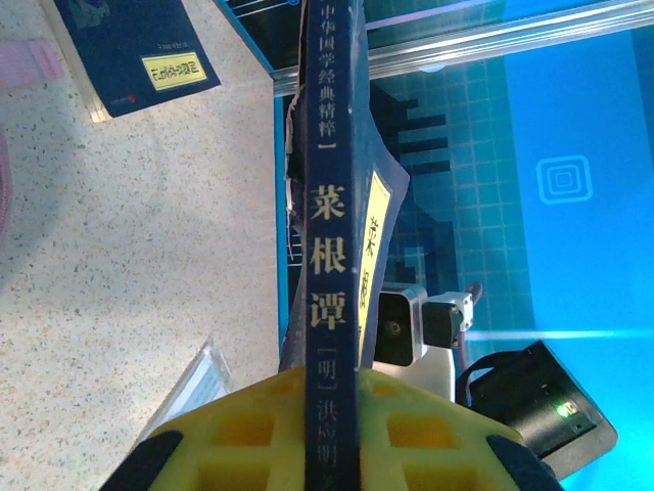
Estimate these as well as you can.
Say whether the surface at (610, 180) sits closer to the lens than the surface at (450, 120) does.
yes
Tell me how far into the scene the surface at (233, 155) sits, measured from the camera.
558 mm
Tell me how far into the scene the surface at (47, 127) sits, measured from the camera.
285 mm
